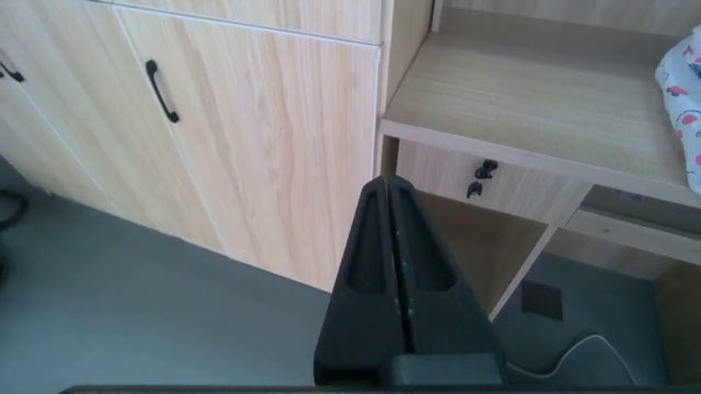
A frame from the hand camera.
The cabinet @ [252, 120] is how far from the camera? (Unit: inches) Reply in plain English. Depth: 24.5in.
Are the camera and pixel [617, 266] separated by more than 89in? No.
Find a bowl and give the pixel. The camera can't see the bowl from here.
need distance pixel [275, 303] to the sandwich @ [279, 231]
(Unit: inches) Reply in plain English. I can't see the sandwich here.
